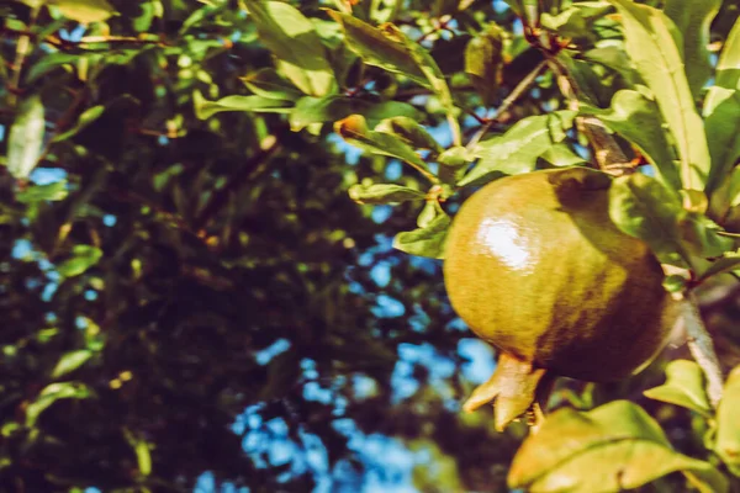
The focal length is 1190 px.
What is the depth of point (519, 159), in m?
0.433
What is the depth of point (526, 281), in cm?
39.5
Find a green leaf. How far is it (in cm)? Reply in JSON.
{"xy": [343, 110], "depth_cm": 49.8}
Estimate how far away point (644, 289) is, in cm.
40.1
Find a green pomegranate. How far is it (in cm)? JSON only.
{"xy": [553, 286], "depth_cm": 39.2}
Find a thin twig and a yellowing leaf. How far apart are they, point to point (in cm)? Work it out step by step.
Thin twig: pixel (701, 345), depth ≈ 38.3 cm
Yellowing leaf: pixel (379, 47), depth ≈ 44.6 cm
Difference across the image ≈ 14.9 cm
Depth difference = 44.6 - 38.3 = 6.3 cm
Total distance = √(difference across the image² + depth difference²) = √(14.9² + 6.3²) = 16.2 cm
